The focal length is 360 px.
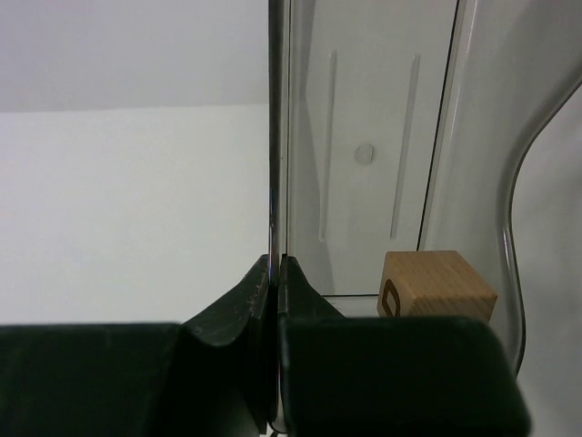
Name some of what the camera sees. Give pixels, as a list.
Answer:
- bin [364,137]

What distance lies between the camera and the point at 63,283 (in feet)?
2.197

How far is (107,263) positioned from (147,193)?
6.59 inches

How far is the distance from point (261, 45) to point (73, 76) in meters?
0.410

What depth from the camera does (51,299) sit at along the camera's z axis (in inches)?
25.84

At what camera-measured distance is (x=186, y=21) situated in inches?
26.55

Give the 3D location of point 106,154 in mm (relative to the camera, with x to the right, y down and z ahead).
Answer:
(-423, -146, 798)

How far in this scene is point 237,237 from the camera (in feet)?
2.438

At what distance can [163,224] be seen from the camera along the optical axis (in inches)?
29.19

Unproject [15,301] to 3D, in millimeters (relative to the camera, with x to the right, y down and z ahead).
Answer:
(-515, 153, 650)

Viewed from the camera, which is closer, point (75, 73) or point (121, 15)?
point (121, 15)

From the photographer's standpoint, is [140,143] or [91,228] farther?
[140,143]

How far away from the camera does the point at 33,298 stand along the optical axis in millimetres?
655

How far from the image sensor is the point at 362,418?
2.9 centimetres

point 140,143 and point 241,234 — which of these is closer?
point 241,234

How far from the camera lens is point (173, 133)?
0.840 metres

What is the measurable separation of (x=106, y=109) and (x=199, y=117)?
22.3cm

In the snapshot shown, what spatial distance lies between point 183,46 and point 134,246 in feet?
1.370
